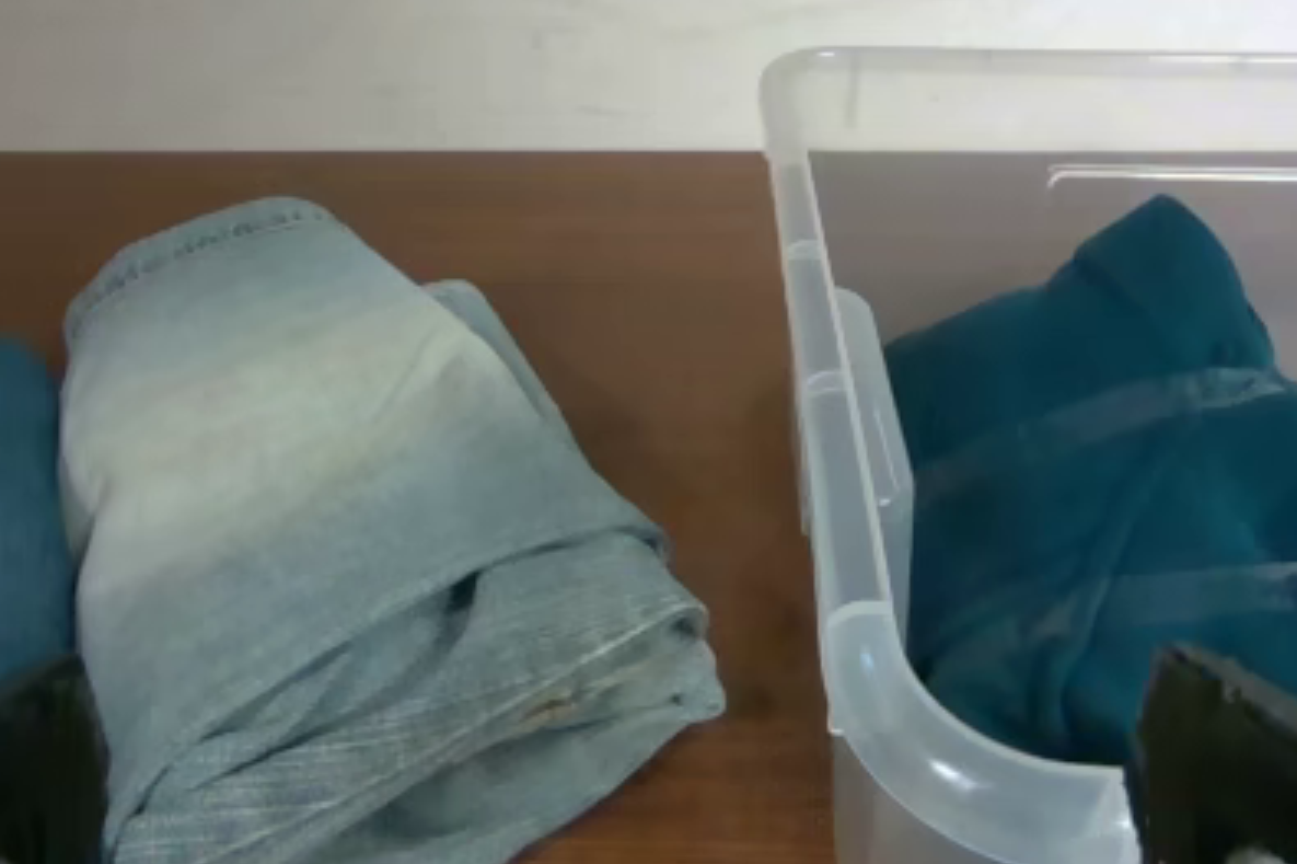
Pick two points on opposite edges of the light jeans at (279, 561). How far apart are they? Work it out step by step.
Physical span ≈ 14.9 cm
Edges: (80, 590), (636, 511)
Span in the image = √((636 - 80)² + (590 - 511)²) = 562 px
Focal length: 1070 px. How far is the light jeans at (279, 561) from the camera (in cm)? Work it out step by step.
Depth = focal length · physical span / span in the image = 1070 · 14.9 / 562 = 28.4 cm
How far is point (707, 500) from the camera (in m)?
0.371
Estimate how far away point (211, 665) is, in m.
0.247
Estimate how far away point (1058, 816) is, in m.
0.138
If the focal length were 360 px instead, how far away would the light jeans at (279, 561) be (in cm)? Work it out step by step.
Depth = focal length · physical span / span in the image = 360 · 14.9 / 562 = 9.5 cm
